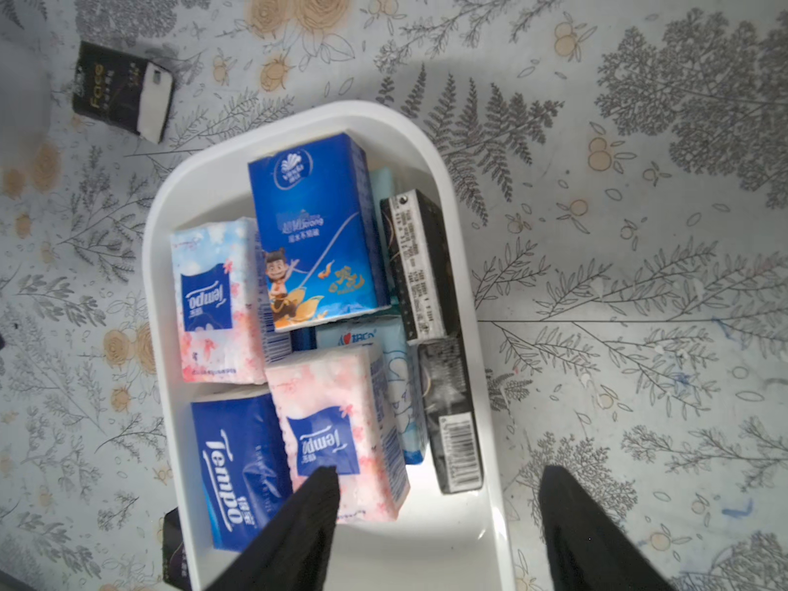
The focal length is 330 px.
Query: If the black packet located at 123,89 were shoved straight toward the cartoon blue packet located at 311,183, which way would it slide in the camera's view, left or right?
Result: right
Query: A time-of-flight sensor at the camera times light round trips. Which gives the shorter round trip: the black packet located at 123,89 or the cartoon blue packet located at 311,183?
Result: the cartoon blue packet
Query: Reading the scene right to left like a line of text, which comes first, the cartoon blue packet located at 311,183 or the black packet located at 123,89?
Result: the cartoon blue packet
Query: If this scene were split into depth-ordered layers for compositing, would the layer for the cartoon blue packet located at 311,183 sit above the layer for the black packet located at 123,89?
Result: yes
